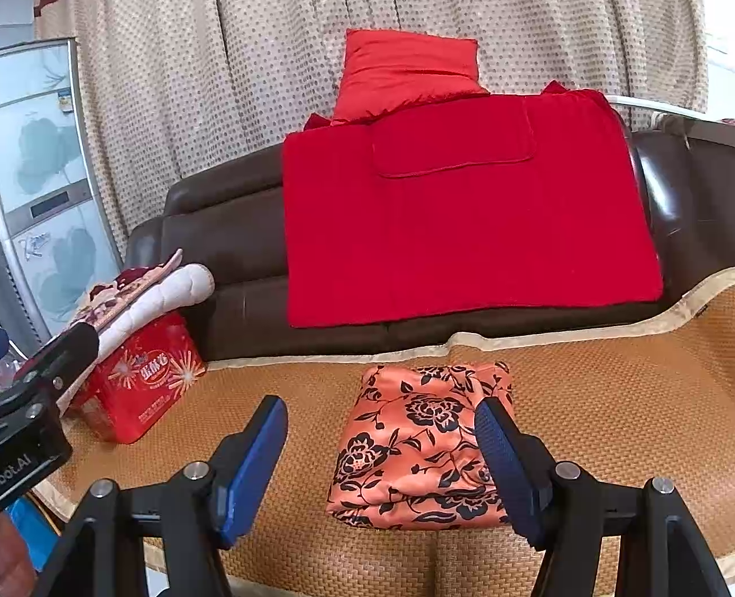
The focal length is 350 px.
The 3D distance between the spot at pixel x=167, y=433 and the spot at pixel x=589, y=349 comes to 86.3 cm.
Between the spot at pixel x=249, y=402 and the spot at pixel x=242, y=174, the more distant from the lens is the spot at pixel x=242, y=174.
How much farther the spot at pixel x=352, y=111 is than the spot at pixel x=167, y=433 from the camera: 26.3 cm.
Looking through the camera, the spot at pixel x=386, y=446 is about 41.7 cm away.
